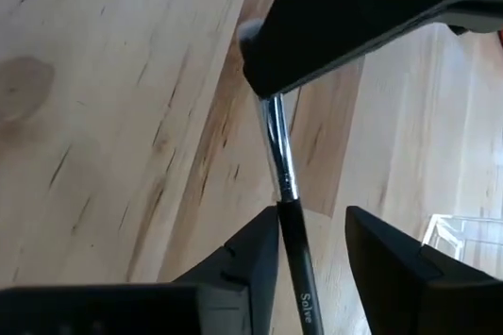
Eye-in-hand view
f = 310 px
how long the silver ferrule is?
About 0.032m
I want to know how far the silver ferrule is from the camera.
About 0.090m
